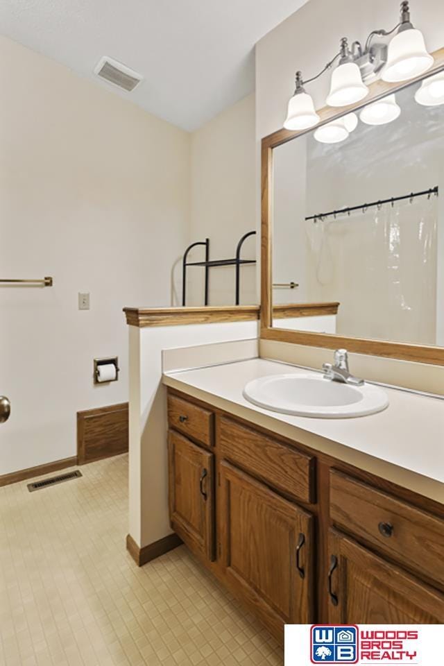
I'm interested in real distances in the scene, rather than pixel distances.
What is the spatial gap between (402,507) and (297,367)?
93cm

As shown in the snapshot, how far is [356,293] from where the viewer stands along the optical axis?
1433 mm

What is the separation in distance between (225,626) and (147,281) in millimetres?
2066

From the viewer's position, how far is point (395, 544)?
74cm

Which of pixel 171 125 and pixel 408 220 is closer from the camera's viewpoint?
pixel 408 220

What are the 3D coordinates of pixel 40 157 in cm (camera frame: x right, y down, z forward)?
(-109, -106, 216)

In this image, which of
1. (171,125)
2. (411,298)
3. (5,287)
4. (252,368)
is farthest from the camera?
(171,125)

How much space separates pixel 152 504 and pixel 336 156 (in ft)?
5.40

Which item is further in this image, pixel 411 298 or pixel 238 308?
pixel 238 308

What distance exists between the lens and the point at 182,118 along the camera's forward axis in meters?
2.62

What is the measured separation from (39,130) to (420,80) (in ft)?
6.66

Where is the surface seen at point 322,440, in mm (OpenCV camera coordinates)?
(240, 256, 856)

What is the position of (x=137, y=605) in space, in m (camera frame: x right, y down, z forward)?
(-0.31, 1.01, 1.33)

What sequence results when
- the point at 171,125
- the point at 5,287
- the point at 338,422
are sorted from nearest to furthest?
1. the point at 338,422
2. the point at 5,287
3. the point at 171,125

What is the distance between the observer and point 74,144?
229 cm

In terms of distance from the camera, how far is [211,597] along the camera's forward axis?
4.50 ft

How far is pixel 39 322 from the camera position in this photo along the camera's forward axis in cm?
222

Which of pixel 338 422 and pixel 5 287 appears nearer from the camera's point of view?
pixel 338 422

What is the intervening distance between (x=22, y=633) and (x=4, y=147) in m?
2.29

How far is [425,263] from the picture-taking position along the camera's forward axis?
48.5 inches

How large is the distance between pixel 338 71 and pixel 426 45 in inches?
11.0

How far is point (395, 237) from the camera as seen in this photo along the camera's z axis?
1305 mm

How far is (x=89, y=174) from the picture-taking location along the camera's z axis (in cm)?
235
